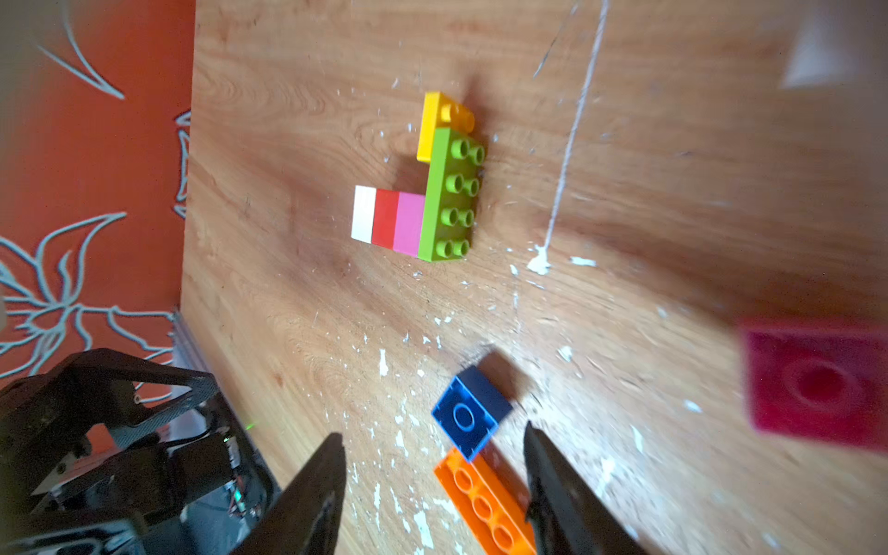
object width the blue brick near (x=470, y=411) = 1.5 inches.
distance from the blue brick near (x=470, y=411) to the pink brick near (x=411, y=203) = 4.4 inches.
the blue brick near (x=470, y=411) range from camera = 6.6 inches.
